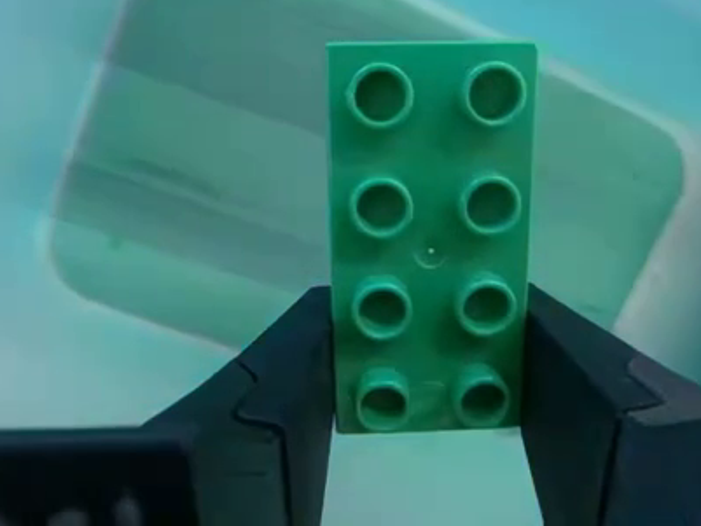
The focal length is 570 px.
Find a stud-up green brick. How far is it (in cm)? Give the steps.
Position in the image: (432, 100)
Edges: (431, 42), (438, 428)
Size in pixels = √((438 − 431)² + (428 − 42)²) = 386 px
True size ≈ 6.1 cm
Depth = focal length × true size ÷ size in pixels = 570 × 6.1 ÷ 386 = 9.0 cm
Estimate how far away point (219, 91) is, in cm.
15.1
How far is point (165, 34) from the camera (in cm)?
14.5
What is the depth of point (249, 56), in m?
0.150
